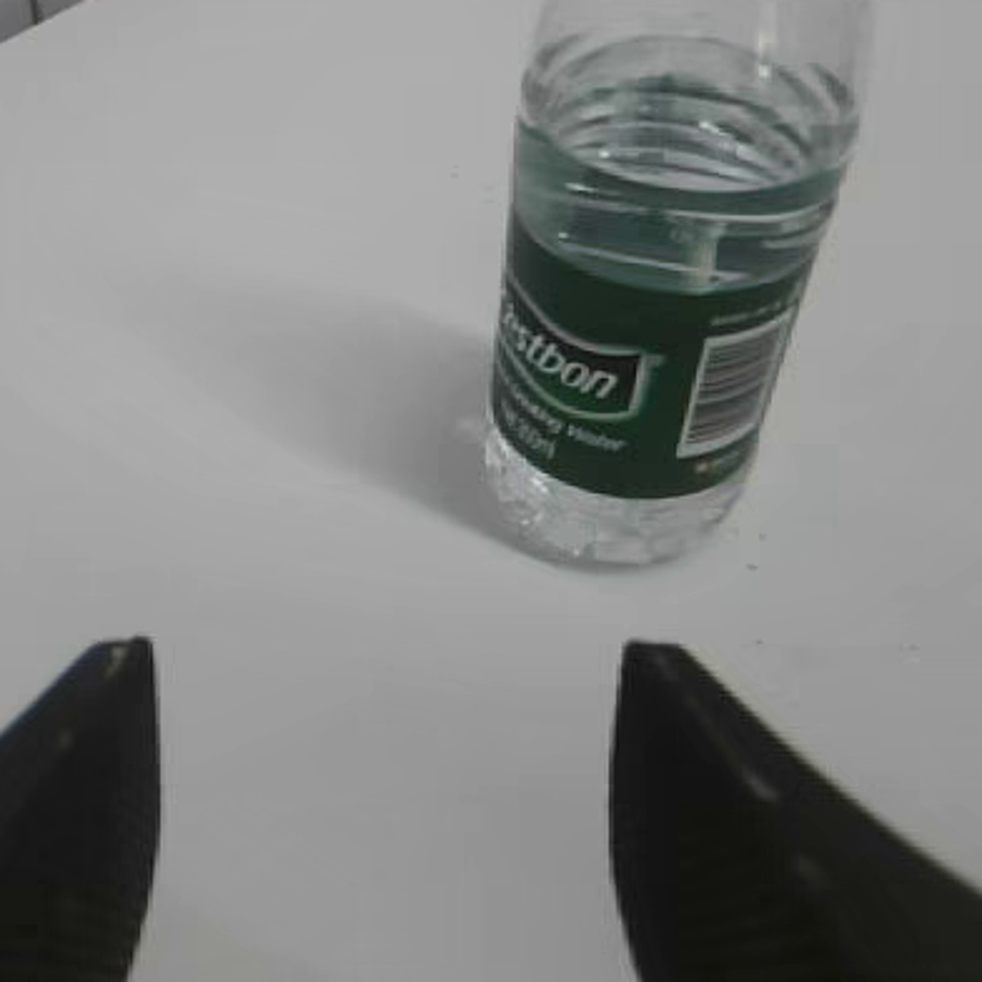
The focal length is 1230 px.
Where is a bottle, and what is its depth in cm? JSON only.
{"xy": [695, 78], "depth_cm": 20.2}
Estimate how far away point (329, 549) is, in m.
0.268
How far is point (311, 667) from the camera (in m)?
0.244
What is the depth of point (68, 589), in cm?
25.9
